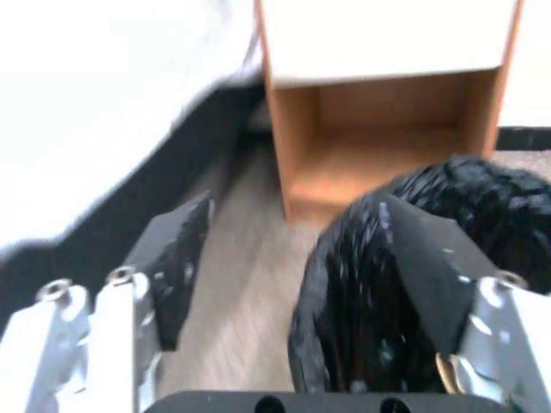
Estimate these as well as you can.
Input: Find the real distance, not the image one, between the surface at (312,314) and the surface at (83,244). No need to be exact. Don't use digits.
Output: two hundred fifty millimetres
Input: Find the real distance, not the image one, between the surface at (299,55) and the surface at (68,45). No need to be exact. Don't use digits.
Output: three hundred thirty-eight millimetres
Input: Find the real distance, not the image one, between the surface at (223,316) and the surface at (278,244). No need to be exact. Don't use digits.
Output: one hundred eighty-two millimetres
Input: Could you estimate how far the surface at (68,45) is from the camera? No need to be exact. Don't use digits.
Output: two hundred forty millimetres
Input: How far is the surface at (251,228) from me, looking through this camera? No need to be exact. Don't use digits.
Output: seven hundred thirty millimetres
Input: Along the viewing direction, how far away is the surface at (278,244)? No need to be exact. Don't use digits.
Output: six hundred seventy-three millimetres
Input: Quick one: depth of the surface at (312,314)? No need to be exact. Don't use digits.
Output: two hundred twenty-two millimetres
